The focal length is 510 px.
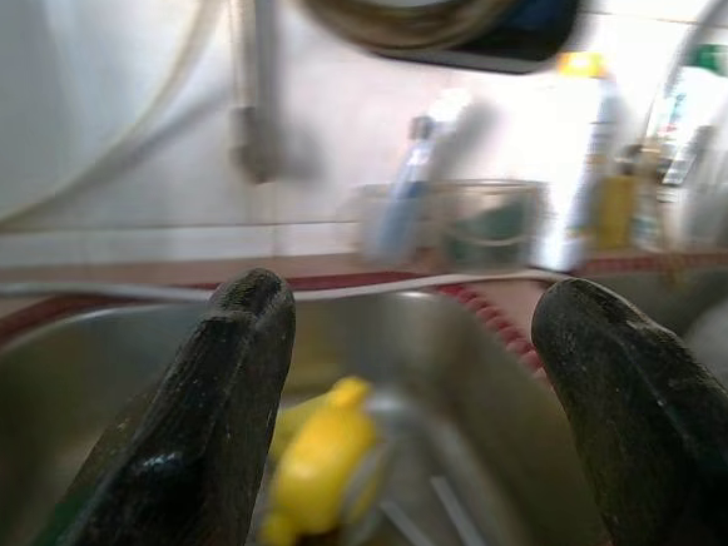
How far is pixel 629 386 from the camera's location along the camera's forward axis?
0.070m

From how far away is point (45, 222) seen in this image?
1.603 ft

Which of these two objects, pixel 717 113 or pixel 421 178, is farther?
pixel 717 113

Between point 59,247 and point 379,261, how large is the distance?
31.5 centimetres

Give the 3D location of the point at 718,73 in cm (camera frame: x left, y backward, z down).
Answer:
(-40.5, -55.7, -22.8)

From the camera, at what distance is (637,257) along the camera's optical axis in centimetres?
63.0

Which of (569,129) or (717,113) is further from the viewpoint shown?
(717,113)

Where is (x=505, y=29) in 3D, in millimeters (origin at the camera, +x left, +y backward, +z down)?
(-141, -493, -243)

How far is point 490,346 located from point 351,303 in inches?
5.60

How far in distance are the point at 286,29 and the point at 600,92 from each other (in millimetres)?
318

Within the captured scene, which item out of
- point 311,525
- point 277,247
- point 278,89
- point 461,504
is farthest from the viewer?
point 277,247

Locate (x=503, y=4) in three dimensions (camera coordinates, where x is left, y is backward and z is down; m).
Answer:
(-0.130, -0.463, -0.252)

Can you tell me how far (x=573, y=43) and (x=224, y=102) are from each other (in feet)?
1.297

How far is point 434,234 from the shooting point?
0.521 m

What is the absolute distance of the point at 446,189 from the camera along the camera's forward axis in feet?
1.692

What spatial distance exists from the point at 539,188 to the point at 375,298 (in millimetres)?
215

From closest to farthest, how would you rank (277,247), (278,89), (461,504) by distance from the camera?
(461,504) → (278,89) → (277,247)

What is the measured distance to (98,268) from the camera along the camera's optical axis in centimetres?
50.9

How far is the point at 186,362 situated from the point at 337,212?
50.5 centimetres

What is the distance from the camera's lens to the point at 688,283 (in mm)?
637

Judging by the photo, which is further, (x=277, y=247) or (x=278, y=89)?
(x=277, y=247)

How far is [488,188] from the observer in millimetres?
526

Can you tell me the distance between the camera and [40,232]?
491 mm
